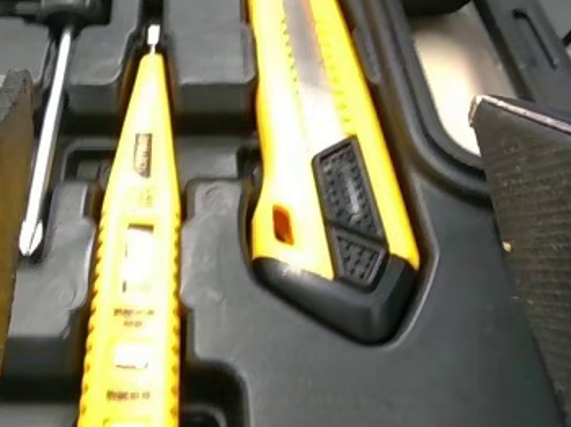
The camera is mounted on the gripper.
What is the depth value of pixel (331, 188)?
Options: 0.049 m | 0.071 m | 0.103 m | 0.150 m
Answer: 0.150 m
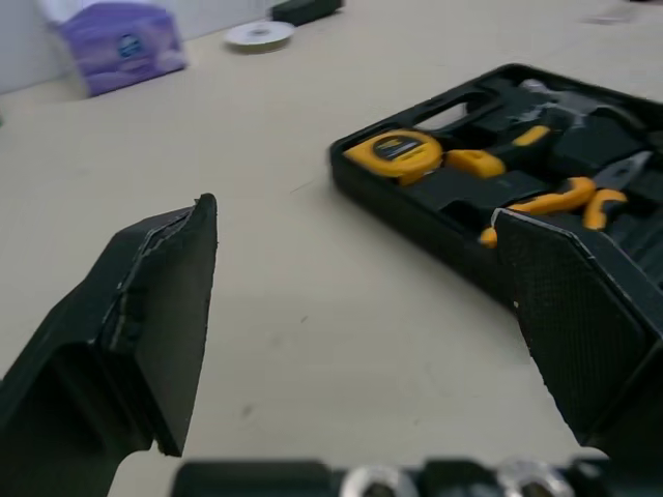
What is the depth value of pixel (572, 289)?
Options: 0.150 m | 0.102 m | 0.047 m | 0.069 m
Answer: 0.069 m
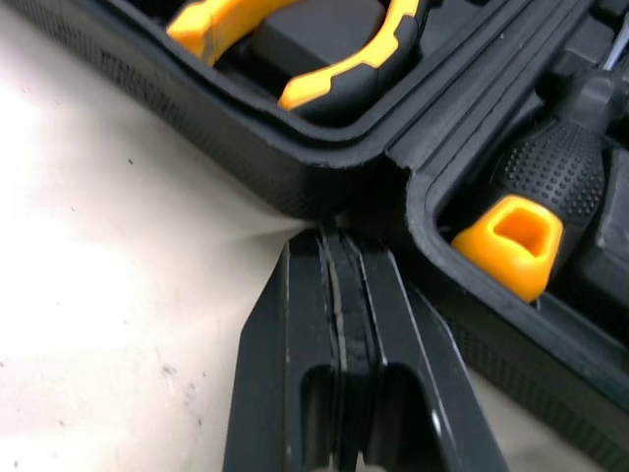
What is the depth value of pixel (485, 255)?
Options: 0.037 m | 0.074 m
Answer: 0.074 m
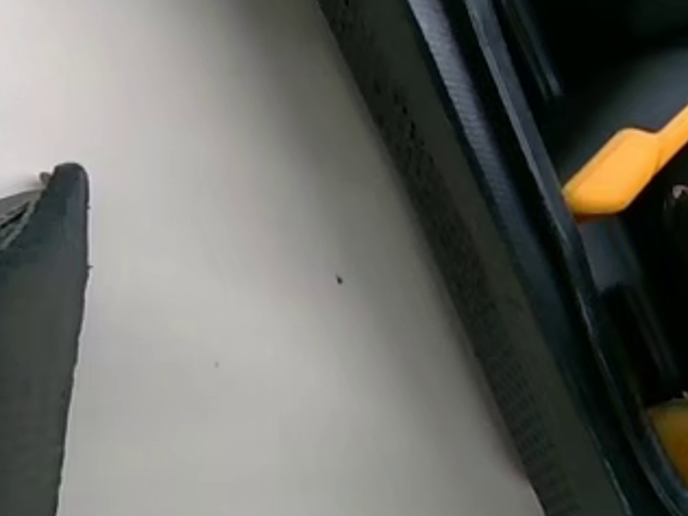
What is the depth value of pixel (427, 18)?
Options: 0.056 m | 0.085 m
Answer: 0.085 m
